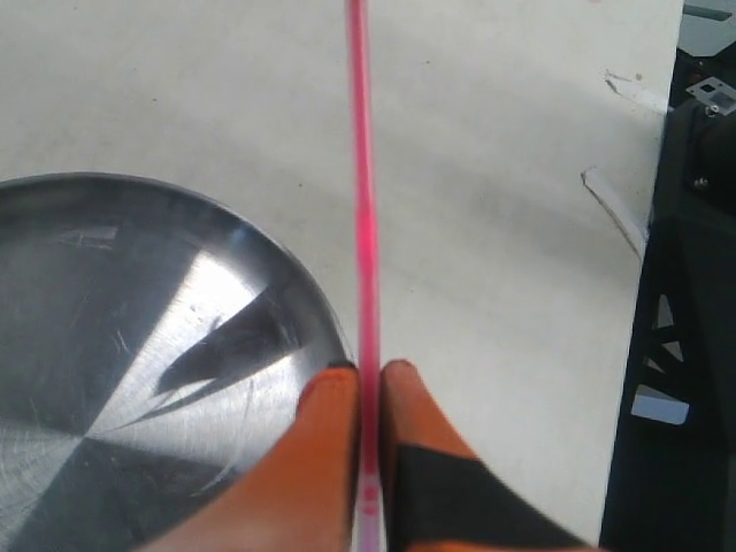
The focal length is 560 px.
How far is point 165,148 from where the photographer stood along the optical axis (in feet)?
1.062

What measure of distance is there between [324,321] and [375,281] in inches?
1.66

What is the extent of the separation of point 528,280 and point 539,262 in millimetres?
16

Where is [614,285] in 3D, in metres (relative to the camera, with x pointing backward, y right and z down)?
(-0.375, 0.163, 0.024)

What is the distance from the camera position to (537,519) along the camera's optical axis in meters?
0.066

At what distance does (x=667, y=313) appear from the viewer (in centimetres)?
42.0

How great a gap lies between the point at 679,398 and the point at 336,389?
17.70 inches

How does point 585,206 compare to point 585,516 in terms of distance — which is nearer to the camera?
point 585,516

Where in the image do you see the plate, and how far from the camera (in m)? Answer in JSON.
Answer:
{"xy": [69, 346], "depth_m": 0.274}

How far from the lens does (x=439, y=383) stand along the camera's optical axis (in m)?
0.319

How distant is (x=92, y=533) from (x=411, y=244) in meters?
0.217

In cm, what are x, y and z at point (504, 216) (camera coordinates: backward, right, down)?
(-37.1, 9.1, -2.2)

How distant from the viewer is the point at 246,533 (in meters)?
0.060

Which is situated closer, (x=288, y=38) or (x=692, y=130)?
(x=288, y=38)

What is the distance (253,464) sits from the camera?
0.277 m

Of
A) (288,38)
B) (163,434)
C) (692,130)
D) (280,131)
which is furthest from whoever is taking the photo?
(692,130)

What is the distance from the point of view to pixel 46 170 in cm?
30.1

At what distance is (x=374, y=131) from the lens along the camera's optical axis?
36.7cm

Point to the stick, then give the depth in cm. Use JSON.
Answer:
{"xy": [365, 173], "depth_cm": 34.7}
